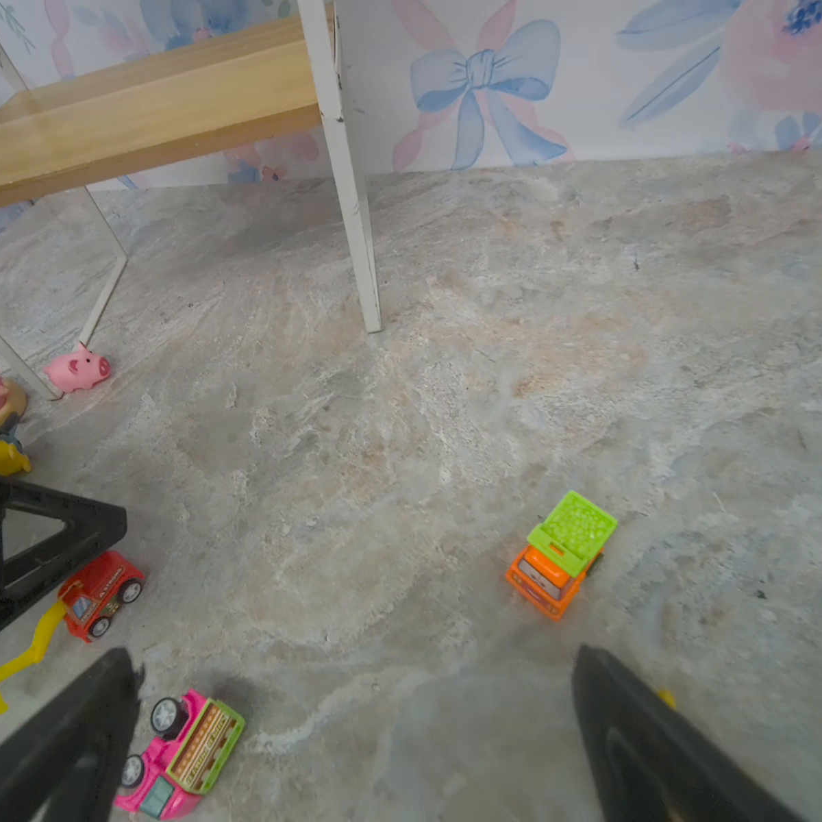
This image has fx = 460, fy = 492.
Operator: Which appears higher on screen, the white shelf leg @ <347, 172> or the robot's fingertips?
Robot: The white shelf leg @ <347, 172> is higher in the photo.
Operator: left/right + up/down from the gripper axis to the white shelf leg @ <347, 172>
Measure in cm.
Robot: Move 0.1 cm to the left and 8.2 cm up.
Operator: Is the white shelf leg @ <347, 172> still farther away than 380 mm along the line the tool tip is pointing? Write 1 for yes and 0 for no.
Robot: 0
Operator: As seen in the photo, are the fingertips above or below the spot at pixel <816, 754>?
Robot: In the photo, the fingertips are above the spot at pixel <816, 754>.
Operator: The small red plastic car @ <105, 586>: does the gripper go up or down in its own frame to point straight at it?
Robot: It's down.
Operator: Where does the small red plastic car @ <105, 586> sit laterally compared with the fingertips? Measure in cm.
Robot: Best guess: 13.7 cm to the left.
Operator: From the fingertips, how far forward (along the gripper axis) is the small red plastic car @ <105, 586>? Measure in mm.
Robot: Close to 128 mm.
